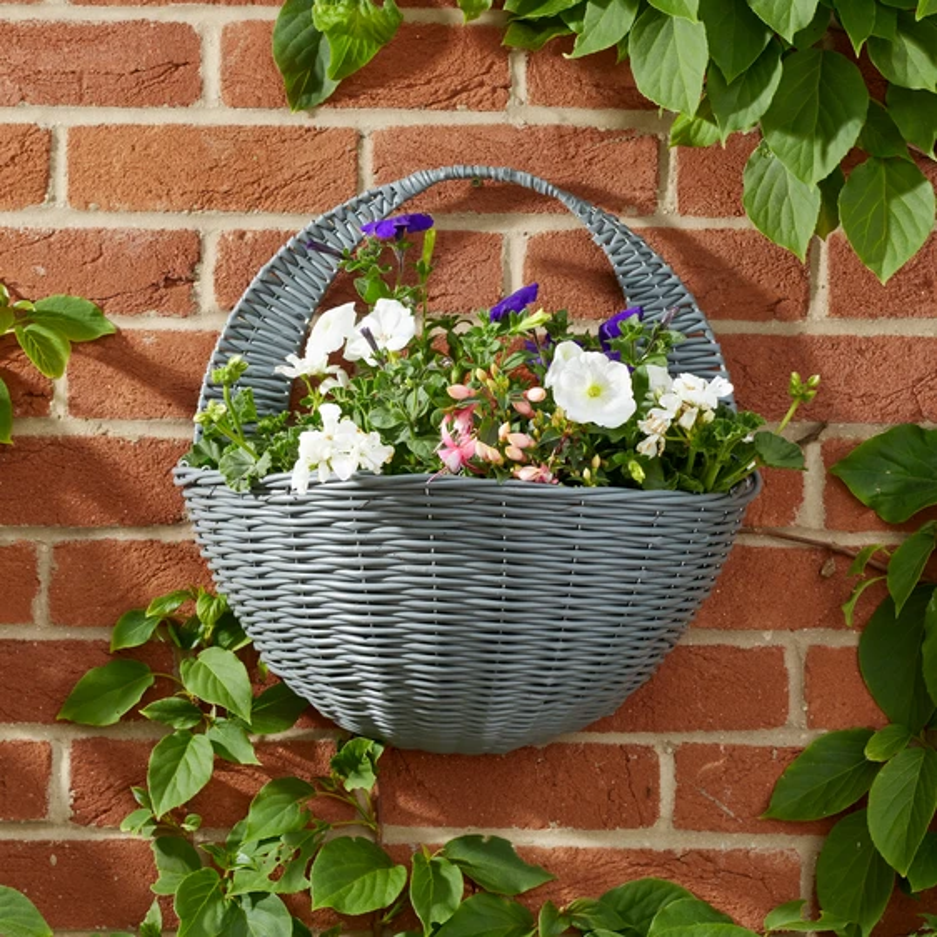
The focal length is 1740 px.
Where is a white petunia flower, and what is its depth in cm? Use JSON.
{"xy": [594, 390], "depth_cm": 110.8}
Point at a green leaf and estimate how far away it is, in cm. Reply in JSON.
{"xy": [897, 661], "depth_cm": 132.8}
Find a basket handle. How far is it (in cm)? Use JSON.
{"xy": [340, 230], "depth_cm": 129.1}
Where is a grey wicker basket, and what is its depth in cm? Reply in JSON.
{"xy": [455, 547], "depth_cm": 112.1}
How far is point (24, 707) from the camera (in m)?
1.327
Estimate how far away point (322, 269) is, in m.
1.297
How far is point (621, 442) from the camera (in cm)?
116.0
